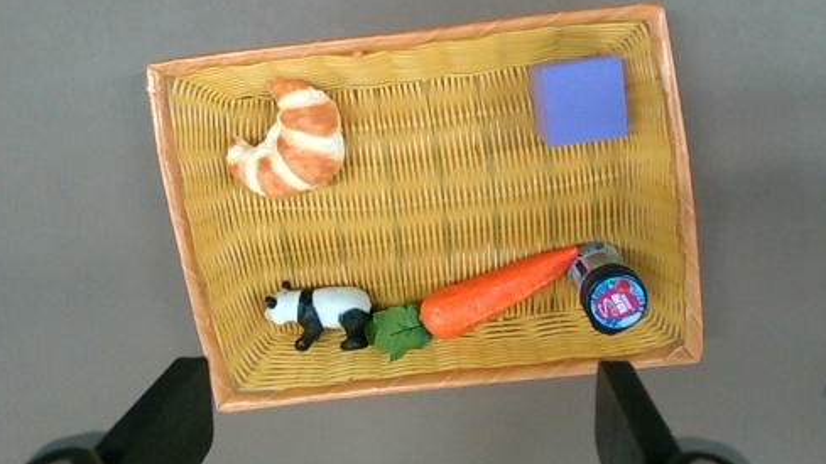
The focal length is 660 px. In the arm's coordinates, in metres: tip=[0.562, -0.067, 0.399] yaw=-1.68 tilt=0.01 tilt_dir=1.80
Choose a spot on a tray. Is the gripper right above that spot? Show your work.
Tray: at (448, 191)
Where the gripper would land: (438, 182)
Gap right in the picture ≈ 0.008 m
Gap up in the picture ≈ -0.008 m
Picture right, in the arm's axes = (cos(yaw), sin(yaw)) = (cos(-1.68), sin(-1.68)) = (-0.109, -0.994)
Picture up, in the arm's axes = (-sin(yaw), cos(yaw)) = (0.994, -0.109)
Move = gap right * picture right + gap up * picture up = 0.008 * (-0.109, -0.994) + (-0.008) * (0.994, -0.109) = (-0.009, -0.007) m
Target = tip + move = (0.562, -0.067) + (-0.009, -0.007) = (0.553, -0.074) m
Length of the move = sqrt((-0.009)^2 + (-0.007)^2) = 0.011 m
Lined up (within 0.02 m)? 0.011 < 0.02, so yes
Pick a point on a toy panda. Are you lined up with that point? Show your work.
Toy panda: at (343, 306)
Where the gripper would land: (438, 182)
Gap right in the picture ≈ -0.080 m
Gap up in the picture ≈ -0.099 m
Picture right, in the arm's axes = (cos(yaw), sin(yaw)) = (cos(-1.68), sin(-1.68)) = (-0.109, -0.994)
Picture up, in the arm's axes = (-sin(yaw), cos(yaw)) = (0.994, -0.109)
Move = gap right * picture right + gap up * picture up = -0.080 * (-0.109, -0.994) + (-0.099) * (0.994, -0.109) = (-0.090, 0.090) m
Target = tip + move = (0.562, -0.067) + (-0.090, 0.090) = (0.472, 0.023) m
Length of the move = sqrt((-0.090)^2 + 0.090^2) = 0.127 m
Lined up (within 0.02 m)? 0.127 >= 0.02, so no
